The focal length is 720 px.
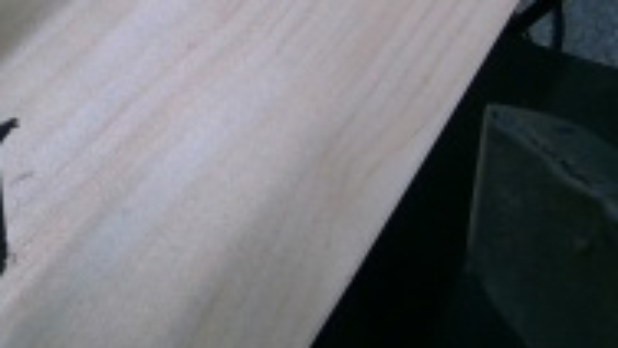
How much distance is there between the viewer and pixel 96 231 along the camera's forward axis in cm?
12.5

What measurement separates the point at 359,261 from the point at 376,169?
1.9cm

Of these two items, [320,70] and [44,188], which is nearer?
[44,188]

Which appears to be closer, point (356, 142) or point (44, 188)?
point (44, 188)

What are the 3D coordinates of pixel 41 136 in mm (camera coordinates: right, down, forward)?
(-51, -7, 129)

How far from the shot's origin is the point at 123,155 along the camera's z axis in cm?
13.2

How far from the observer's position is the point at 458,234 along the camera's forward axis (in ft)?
0.954

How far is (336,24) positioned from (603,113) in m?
0.193

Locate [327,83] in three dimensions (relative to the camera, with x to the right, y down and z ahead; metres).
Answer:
(0.003, -0.019, 0.150)

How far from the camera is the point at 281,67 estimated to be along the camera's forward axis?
5.85 inches

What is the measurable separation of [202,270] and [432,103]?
6.1 cm

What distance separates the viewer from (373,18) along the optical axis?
16.0 cm

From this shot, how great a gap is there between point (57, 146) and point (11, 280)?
26 mm

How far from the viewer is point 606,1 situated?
1.065m

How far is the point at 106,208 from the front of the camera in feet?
0.416

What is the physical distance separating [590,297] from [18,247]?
88 millimetres

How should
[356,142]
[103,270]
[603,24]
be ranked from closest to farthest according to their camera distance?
[103,270] < [356,142] < [603,24]

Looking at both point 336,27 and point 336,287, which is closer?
point 336,287

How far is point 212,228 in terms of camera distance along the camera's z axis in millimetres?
130

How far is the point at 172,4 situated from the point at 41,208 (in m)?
0.053

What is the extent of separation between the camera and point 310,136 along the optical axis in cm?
14.4

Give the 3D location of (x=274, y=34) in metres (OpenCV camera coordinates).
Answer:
(-0.008, -0.030, 0.152)

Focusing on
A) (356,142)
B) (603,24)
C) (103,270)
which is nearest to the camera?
(103,270)
